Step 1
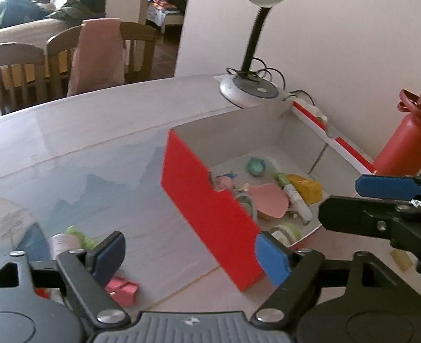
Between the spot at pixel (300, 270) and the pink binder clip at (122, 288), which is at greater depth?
The pink binder clip at (122, 288).
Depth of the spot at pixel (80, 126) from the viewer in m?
Approximately 0.468 meters.
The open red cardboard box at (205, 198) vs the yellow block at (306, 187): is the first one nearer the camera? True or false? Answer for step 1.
True.
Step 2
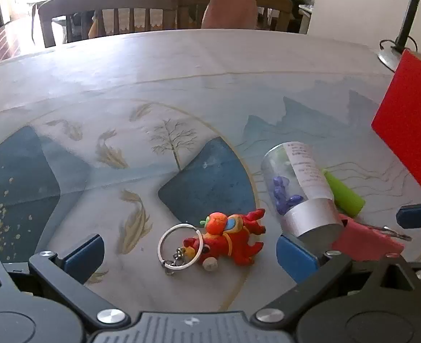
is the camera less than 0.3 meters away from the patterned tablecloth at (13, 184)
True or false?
True.
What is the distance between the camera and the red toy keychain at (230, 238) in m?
Approximately 0.155 meters.
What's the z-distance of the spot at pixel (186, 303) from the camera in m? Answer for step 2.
Approximately 0.138 meters.
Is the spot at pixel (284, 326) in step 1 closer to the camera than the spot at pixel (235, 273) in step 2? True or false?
True.
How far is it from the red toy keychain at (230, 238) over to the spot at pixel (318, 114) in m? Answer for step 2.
Approximately 0.203 meters.
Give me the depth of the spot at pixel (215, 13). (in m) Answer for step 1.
Approximately 0.944 meters.
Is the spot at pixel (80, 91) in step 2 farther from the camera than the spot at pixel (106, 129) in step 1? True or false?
False.
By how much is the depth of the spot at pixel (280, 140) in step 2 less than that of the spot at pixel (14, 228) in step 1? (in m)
0.048 meters.
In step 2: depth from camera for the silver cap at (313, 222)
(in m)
Approximately 0.143 meters.
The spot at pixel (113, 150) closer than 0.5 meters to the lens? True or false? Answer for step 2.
True.
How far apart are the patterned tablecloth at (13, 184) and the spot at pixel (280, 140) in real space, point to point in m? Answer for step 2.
Approximately 0.236 meters.
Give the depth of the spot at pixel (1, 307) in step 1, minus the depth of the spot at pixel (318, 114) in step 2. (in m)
-0.238 meters.
